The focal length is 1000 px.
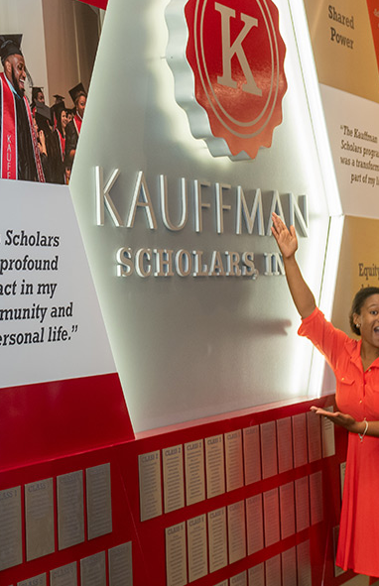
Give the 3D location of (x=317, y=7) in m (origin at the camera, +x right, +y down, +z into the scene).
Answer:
(0.57, -1.27, 4.35)

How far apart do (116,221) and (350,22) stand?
82.5 inches

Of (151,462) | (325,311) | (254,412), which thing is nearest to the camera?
(151,462)

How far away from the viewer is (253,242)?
394cm

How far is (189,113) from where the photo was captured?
3.45m

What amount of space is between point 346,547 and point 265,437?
666mm

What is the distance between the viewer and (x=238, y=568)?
11.8ft

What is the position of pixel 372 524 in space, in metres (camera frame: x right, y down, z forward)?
(0.72, 0.91, 3.99)

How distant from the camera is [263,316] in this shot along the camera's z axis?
4.00 m

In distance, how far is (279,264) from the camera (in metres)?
4.10

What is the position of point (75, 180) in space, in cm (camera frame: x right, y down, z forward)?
(-35, -34, 302)

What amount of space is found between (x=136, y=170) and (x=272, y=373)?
118 centimetres

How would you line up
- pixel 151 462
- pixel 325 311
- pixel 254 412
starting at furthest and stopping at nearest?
pixel 325 311 > pixel 254 412 > pixel 151 462

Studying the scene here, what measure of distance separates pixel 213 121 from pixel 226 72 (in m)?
0.22

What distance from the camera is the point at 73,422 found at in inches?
115

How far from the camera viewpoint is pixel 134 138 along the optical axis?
3285mm

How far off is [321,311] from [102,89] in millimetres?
1506

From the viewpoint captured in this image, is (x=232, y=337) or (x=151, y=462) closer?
(x=151, y=462)

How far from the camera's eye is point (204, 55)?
135 inches

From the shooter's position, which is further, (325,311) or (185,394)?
(325,311)

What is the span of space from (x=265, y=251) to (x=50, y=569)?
1.73 m

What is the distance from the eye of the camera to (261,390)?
3.99m

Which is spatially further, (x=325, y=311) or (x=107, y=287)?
(x=325, y=311)
